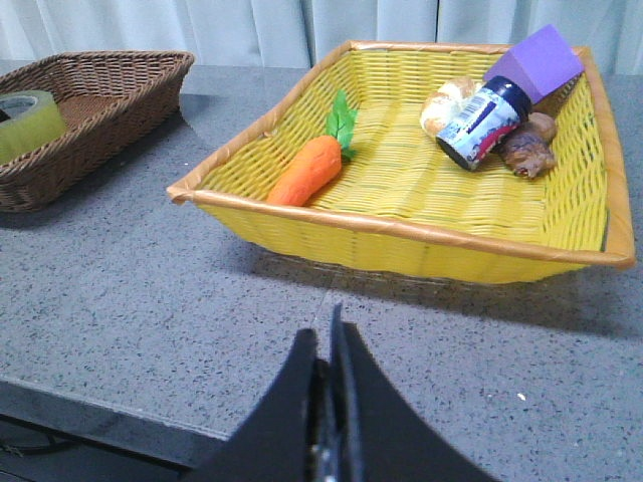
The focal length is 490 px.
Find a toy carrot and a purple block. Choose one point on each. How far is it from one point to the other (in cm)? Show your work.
Toy carrot: pixel (315, 165), depth ~ 44.2 cm
Purple block: pixel (541, 64), depth ~ 49.1 cm
Offset across the image ~ 24.5 cm
Depth offset = 49.1 - 44.2 = 4.9 cm
Distance = sqrt(offset across the image**2 + depth offset**2) = sqrt(24.5**2 + 4.9**2) = 25.0 cm
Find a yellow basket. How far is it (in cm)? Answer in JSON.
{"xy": [403, 211], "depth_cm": 42.5}
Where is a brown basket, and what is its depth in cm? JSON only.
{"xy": [124, 110], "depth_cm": 52.9}
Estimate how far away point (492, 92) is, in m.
0.446
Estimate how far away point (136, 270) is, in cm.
40.0
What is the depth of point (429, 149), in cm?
51.8
